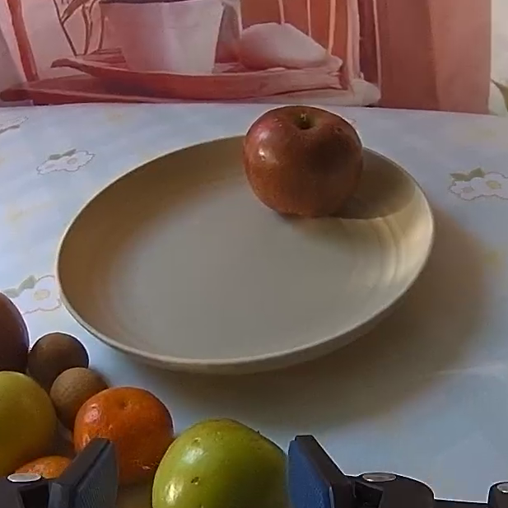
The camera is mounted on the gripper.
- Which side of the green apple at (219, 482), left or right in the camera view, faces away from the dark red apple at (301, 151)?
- left
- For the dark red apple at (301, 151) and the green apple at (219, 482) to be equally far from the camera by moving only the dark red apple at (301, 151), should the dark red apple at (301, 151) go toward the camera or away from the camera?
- toward the camera
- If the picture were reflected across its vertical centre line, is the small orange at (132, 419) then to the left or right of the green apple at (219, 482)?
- right
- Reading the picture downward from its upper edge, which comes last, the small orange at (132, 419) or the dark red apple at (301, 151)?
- the small orange
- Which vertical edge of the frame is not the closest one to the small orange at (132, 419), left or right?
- right
